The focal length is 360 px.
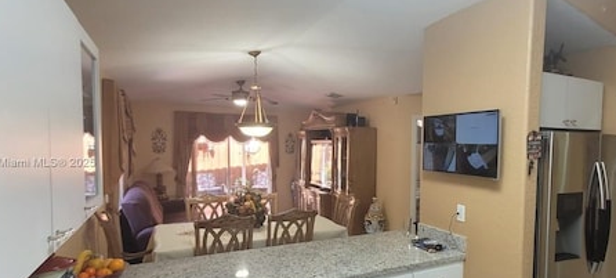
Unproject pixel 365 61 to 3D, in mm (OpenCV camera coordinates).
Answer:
(596, -769, 3624)

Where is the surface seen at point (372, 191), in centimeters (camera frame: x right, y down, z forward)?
(101, 81, 541)

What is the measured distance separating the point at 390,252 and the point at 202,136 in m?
5.18

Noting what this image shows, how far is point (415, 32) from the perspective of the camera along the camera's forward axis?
2.74m

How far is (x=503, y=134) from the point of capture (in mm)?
1902

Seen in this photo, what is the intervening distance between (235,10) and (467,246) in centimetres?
208

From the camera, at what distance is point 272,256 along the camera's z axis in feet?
7.24

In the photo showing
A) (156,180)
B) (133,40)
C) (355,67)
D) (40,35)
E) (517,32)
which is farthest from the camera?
(156,180)

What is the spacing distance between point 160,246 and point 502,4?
3.00m

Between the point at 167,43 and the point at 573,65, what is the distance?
10.5 feet

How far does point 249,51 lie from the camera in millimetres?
3505

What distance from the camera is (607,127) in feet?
7.67

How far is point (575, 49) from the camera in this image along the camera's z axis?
262 cm

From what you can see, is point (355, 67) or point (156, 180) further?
point (156, 180)

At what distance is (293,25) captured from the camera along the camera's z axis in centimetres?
276

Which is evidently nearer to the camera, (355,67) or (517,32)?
(517,32)

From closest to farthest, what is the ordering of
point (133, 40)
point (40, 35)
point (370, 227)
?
point (40, 35) → point (133, 40) → point (370, 227)

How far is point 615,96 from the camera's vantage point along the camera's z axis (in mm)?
2314

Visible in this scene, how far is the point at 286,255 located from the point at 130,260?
7.39 ft

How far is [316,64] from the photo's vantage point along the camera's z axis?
12.8 feet

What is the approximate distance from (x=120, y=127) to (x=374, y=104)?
3394 mm

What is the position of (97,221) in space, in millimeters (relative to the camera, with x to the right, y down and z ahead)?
(-1681, 689, 3185)

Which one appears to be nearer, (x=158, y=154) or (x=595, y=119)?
(x=595, y=119)
